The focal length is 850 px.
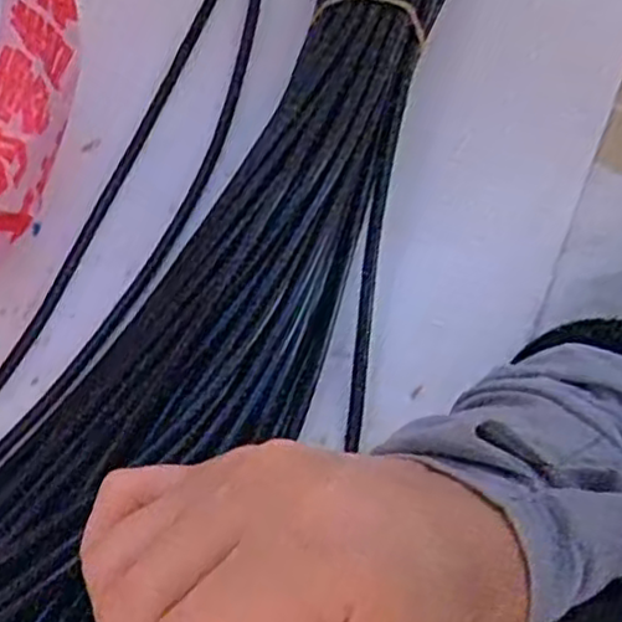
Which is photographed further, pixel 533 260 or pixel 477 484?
pixel 533 260

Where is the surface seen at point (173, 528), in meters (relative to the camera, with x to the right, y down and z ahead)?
(-0.031, 0.049, 0.186)

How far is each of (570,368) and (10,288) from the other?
0.201 m

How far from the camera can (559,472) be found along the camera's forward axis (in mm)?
226

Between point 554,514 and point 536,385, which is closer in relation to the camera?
point 554,514

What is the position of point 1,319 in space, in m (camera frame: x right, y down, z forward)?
(-0.119, 0.003, 0.316)

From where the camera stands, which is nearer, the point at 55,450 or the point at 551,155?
the point at 55,450

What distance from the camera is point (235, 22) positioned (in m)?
0.394

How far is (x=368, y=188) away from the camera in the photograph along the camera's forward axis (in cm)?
35.1

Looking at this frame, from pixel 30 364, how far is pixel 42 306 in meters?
0.026

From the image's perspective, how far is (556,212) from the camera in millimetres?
611

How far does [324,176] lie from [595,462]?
15.6 cm

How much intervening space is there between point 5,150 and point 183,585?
16.4cm

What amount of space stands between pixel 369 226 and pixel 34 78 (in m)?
0.137

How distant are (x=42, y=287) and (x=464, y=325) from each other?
38.9 cm

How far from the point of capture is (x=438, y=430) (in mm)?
241

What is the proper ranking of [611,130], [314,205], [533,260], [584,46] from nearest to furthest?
[314,205], [611,130], [584,46], [533,260]

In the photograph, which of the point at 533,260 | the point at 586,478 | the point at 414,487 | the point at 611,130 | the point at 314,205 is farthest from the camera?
the point at 533,260

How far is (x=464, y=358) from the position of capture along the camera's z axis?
655mm

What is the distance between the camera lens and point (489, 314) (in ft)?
2.136

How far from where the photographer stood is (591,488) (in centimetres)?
22.0

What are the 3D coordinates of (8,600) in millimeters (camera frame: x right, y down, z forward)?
(-91, 87, 236)

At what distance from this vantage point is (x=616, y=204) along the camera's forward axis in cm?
39.6
